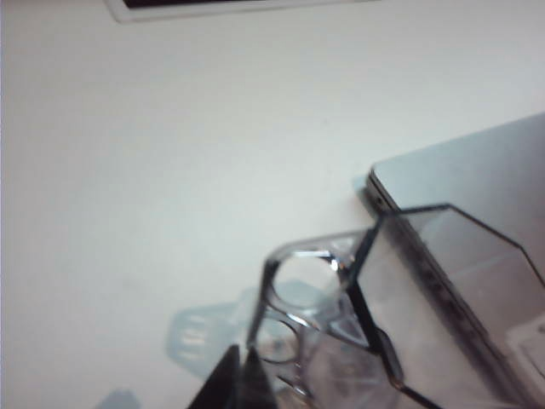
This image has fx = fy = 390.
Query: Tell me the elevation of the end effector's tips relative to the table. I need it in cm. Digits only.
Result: 11.2
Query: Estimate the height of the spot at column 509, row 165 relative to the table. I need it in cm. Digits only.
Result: 2.2
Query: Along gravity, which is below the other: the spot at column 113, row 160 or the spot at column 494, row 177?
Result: spot at column 113, row 160
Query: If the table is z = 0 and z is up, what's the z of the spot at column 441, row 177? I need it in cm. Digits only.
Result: 2.2
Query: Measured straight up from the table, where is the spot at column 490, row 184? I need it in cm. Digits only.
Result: 2.3
